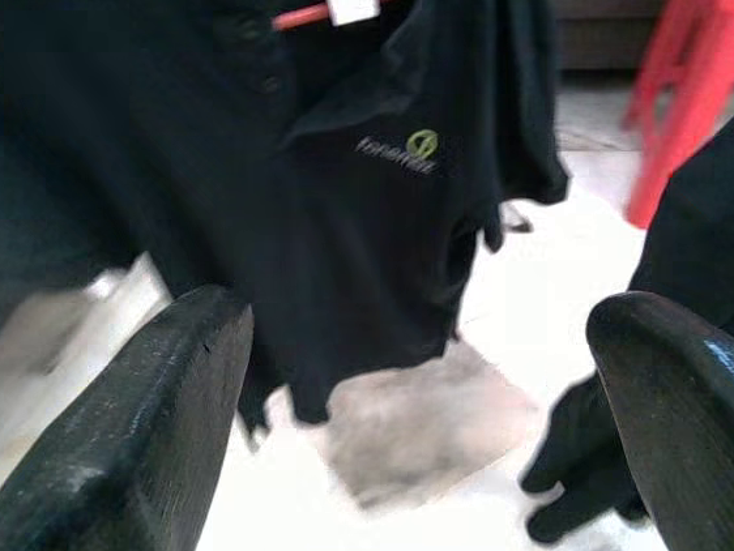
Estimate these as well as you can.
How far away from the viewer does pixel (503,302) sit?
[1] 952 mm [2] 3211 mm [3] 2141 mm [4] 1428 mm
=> [1] 952 mm
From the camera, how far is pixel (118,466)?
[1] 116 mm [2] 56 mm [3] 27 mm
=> [2] 56 mm
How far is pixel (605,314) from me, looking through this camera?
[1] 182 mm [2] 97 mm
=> [2] 97 mm
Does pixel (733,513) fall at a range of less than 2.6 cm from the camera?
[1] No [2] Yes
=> [1] No
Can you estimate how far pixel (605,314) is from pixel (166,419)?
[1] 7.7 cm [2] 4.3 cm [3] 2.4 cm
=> [1] 7.7 cm
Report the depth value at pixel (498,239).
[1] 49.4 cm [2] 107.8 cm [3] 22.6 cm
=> [1] 49.4 cm
